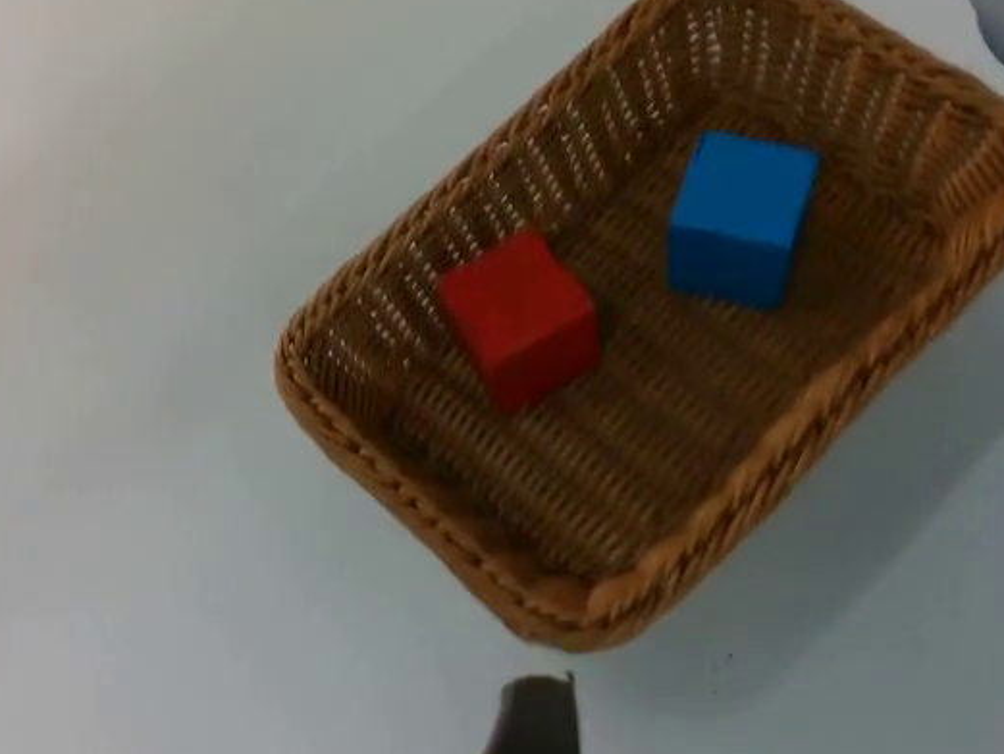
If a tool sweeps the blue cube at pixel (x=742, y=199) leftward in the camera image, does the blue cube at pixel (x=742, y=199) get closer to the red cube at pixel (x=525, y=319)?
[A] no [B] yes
B

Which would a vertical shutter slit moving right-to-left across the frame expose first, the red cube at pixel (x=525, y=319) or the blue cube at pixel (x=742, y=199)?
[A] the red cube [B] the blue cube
B

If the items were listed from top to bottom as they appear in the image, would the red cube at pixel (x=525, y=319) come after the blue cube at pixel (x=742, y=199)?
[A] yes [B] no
A

